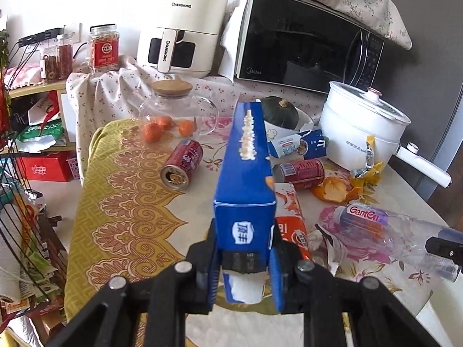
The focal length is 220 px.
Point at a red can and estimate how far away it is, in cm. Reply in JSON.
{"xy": [177, 172], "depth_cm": 31.9}
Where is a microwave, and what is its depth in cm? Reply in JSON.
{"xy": [295, 41], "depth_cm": 47.9}
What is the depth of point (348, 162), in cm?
45.9
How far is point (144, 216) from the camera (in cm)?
28.1
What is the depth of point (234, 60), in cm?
50.5
